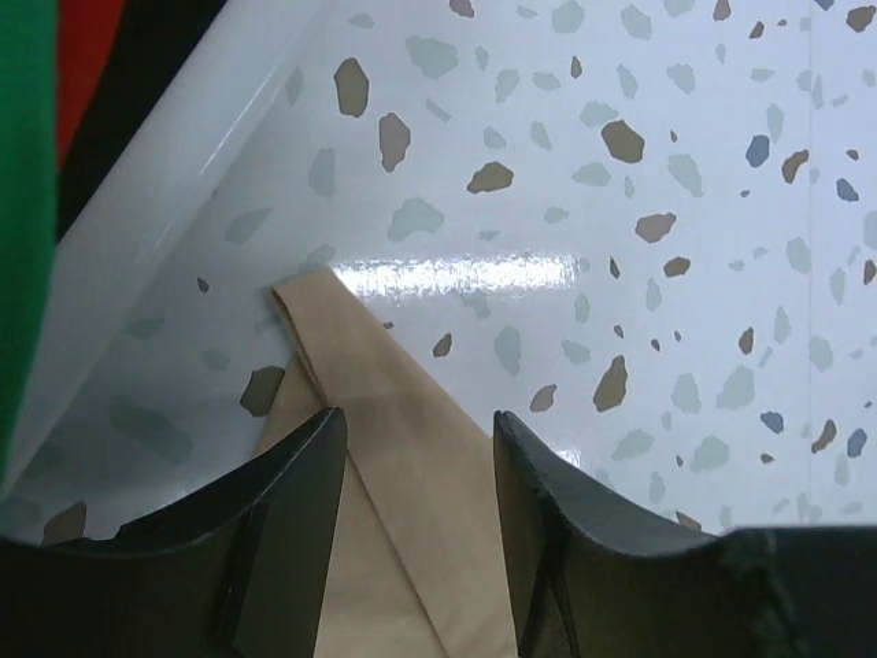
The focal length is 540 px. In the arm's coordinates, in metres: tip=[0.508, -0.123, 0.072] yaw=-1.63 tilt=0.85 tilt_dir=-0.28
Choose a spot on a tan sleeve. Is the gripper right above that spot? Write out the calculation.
Tan sleeve: pixel (399, 413)
Where the gripper would land: (389, 396)
Gap right in the image ≈ 0.004 m
Gap up in the image ≈ -0.007 m
Image right, in the arm's axes = (cos(yaw), sin(yaw)) = (cos(-1.63), sin(-1.63)) = (-0.059, -0.998)
Image up, in the arm's axes = (-sin(yaw), cos(yaw)) = (0.998, -0.059)
Move = gap right × image right + gap up × image up = 0.004 × (-0.059, -0.998) + (-0.007) × (0.998, -0.059) = (-0.007, -0.004) m
Target = tip + move = (0.508, -0.123) + (-0.007, -0.004) = (0.501, -0.127) m
Distance to move = √((-0.007)² + (-0.004)²) = 0.008 m
Lined up (within 0.02 m)? 0.008 < 0.02, so yes
